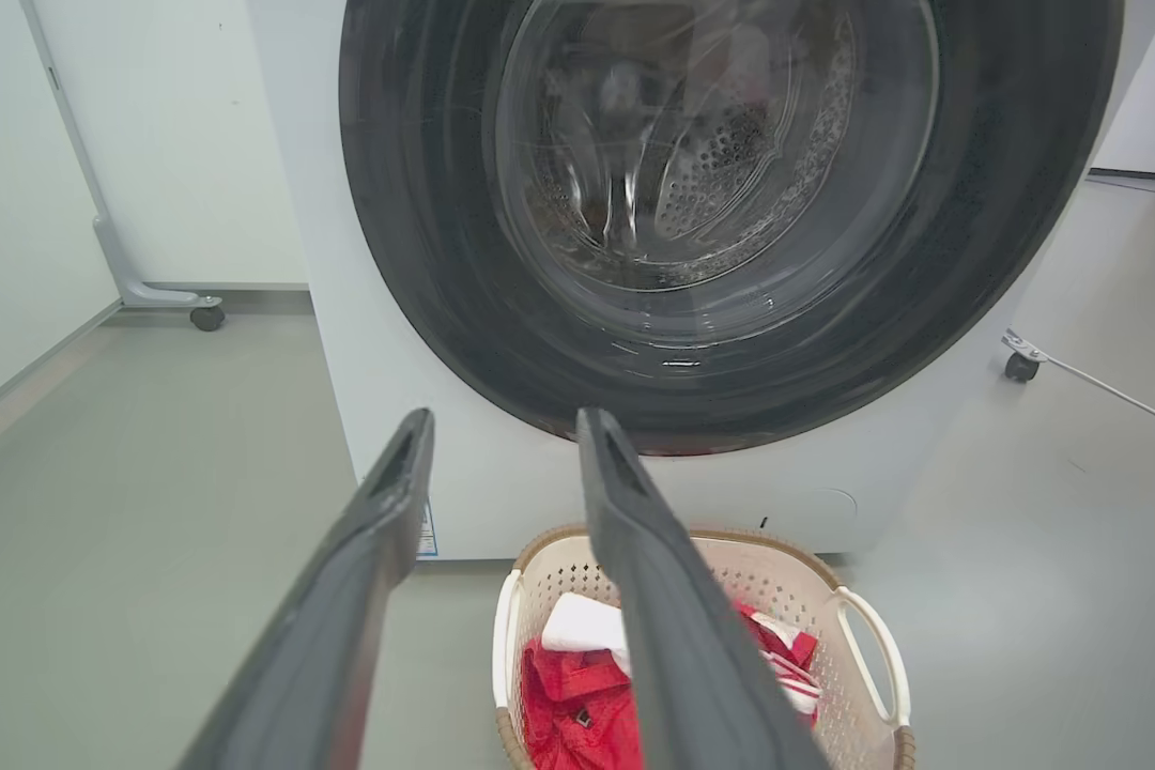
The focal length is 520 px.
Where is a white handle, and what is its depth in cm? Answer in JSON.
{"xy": [850, 600], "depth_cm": 43.4}
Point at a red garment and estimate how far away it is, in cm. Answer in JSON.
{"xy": [574, 682], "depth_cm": 46.8}
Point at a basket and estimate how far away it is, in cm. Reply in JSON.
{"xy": [765, 570], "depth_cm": 48.9}
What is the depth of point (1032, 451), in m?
0.864
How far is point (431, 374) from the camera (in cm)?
46.7
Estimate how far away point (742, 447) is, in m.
0.469
